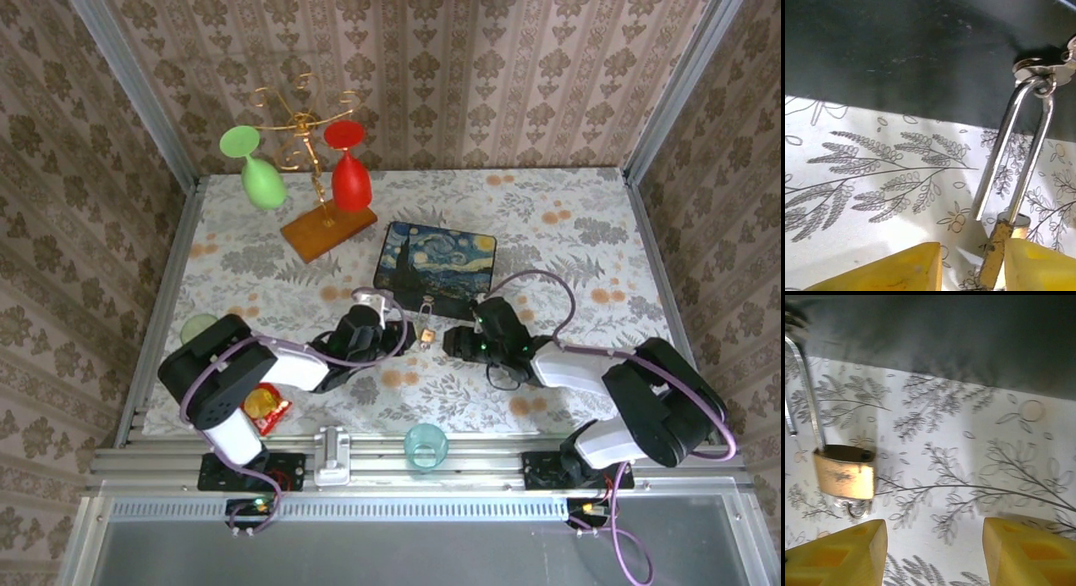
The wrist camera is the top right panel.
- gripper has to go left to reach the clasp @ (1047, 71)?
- No.
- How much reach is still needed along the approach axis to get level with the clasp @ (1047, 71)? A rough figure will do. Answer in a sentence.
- The axial distance from the jaws to the clasp @ (1047, 71) is 4 centimetres.
